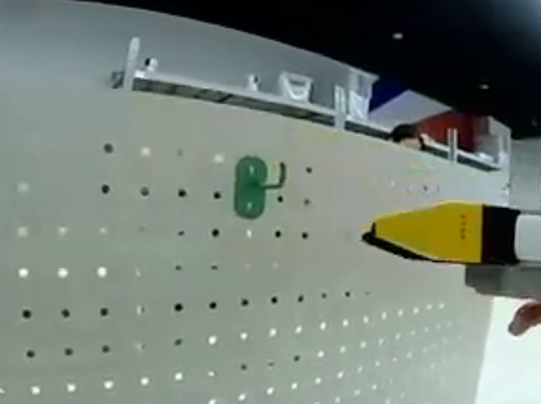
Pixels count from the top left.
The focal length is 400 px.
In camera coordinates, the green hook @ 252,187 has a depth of 0.29 metres.
